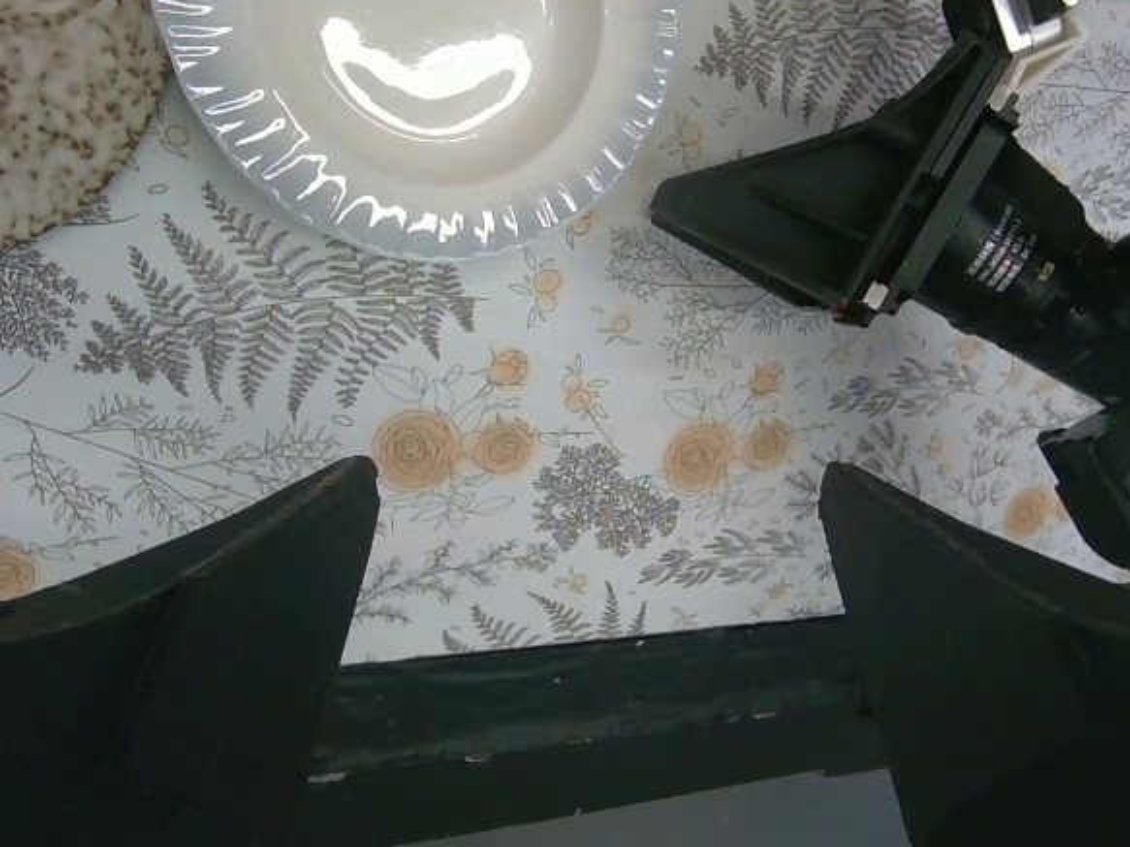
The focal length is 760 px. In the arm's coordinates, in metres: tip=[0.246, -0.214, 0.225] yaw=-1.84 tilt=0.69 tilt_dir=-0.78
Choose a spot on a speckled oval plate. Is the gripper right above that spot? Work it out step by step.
Speckled oval plate: at (59, 72)
Spot straight below the gripper: (426, 304)
Gap right in the image ≈ -0.122 m
Gap up in the image ≈ 0.090 m
Image right, in the arm's axes = (cos(yaw), sin(yaw)) = (cos(-1.84), sin(-1.84)) = (-0.266, -0.964)
Image up, in the arm's axes = (-sin(yaw), cos(yaw)) = (0.964, -0.266)
Move = gap right * image right + gap up * image up = -0.122 * (-0.266, -0.964) + 0.090 * (0.964, -0.266) = (0.119, 0.094) m
Goal = tip + move = (0.246, -0.214) + (0.119, 0.094) = (0.365, -0.120) m
Distance to move = sqrt(0.119^2 + 0.094^2) = 0.152 m
Lined up (within 0.02 m)? 0.152 >= 0.02, so no
